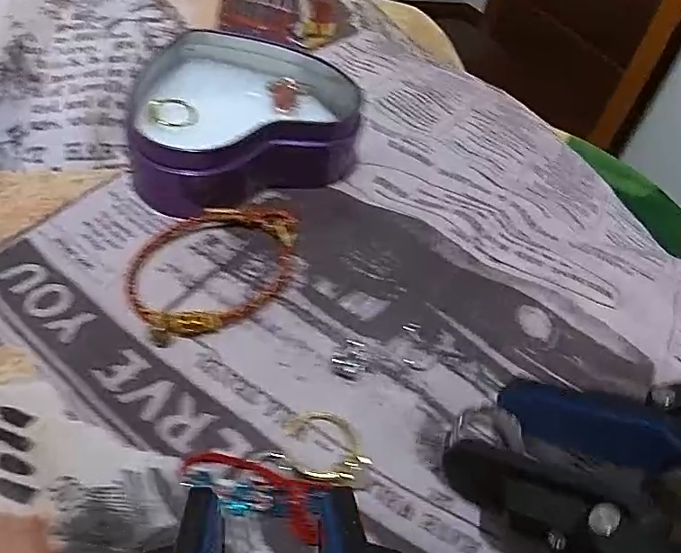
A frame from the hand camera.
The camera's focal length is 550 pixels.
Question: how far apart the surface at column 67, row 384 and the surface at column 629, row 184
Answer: 0.323 m.

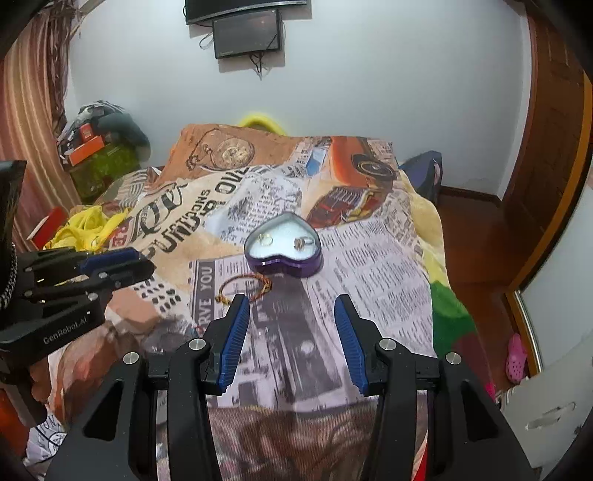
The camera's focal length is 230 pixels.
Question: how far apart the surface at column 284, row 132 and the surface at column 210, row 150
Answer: 0.887 m.

